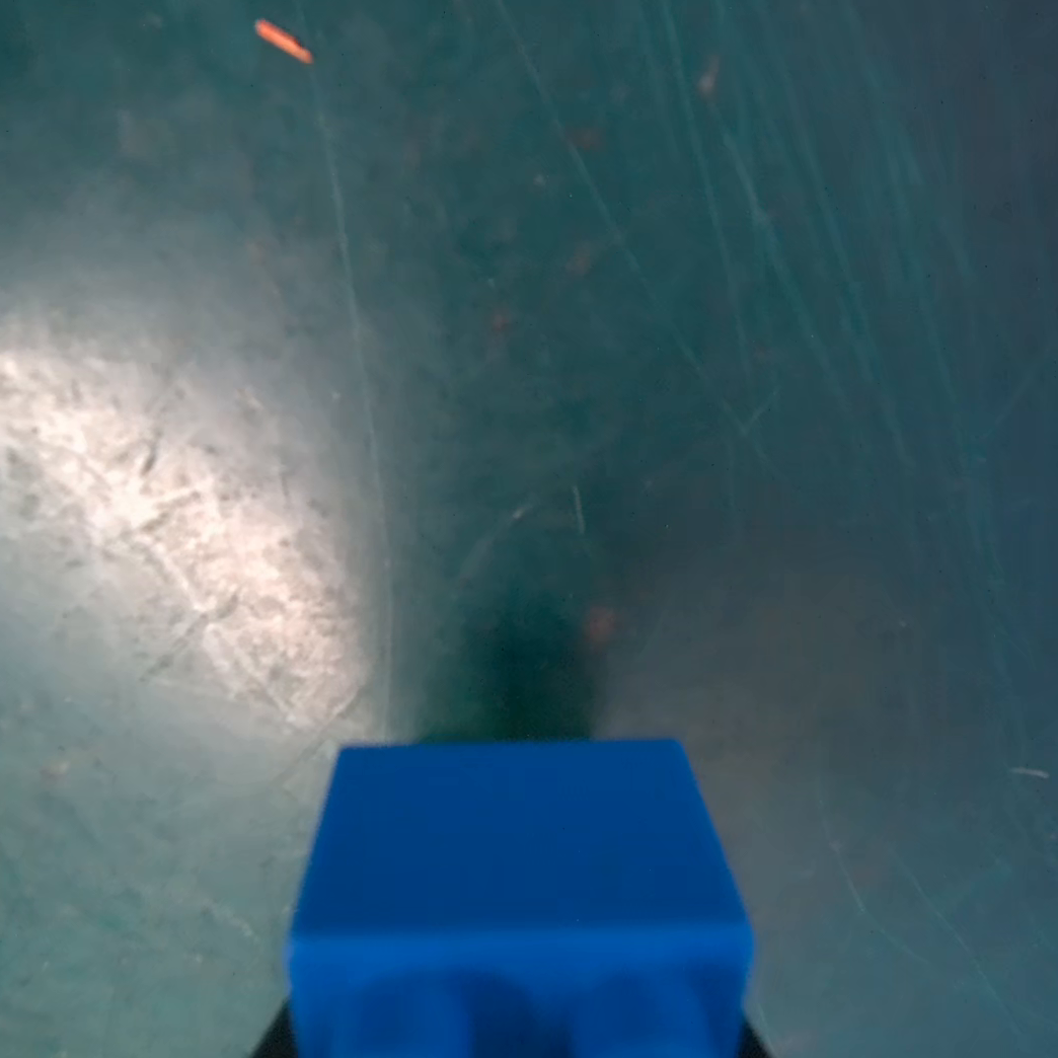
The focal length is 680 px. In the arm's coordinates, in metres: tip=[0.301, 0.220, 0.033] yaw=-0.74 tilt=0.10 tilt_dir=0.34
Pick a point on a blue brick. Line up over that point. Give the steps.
Blue brick: at (520, 863)
Where the gripper would land: (509, 841)
Error right in the picture ≈ -0.003 m
Error up in the picture ≈ 0.035 m, ignoring height (the point only appears below the landing spot because of the viewpoint)
Picture right, in the arm's axes = (cos(yaw), sin(yaw)) = (cos(-0.74), sin(-0.74)) = (0.738, -0.674)
Picture up, in the arm's axes = (-sin(yaw), cos(yaw)) = (0.674, 0.738)
Move = error right × picture right + error up × picture up = -0.003 × (0.738, -0.674) + 0.035 × (0.674, 0.738) = (0.021, 0.028) m
New position = tip + move = (0.301, 0.220) + (0.021, 0.028) = (0.322, 0.248) m
Distance to move = √(0.021² + 0.028²) = 0.035 m
Already lined up (within 0.02 m)? 0.035 ≥ 0.02, so no
